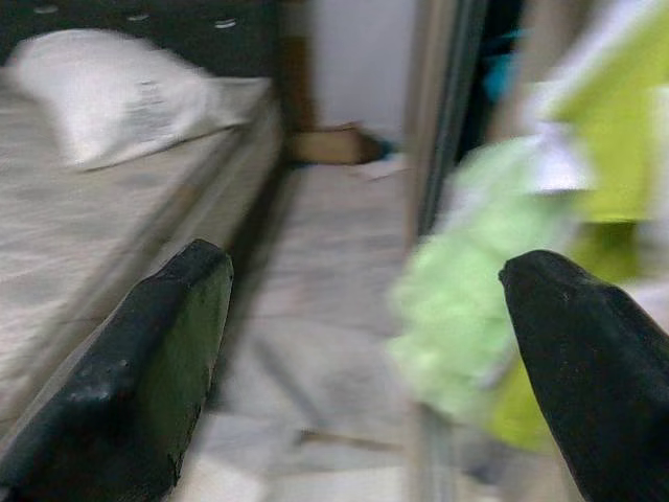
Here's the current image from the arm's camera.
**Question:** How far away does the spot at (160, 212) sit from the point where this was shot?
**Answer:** It's roughly 76.0 cm from the lens.

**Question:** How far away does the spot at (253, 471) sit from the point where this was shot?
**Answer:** It's roughly 81.2 cm from the lens.

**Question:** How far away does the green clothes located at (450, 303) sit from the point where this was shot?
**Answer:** It's roughly 58.4 cm from the lens.

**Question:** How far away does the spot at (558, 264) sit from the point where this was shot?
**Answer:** It's roughly 8.8 cm from the lens.

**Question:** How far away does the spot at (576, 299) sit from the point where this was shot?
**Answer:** It's roughly 7.4 cm from the lens.

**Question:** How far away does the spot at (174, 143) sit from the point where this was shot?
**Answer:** It's roughly 92.5 cm from the lens.

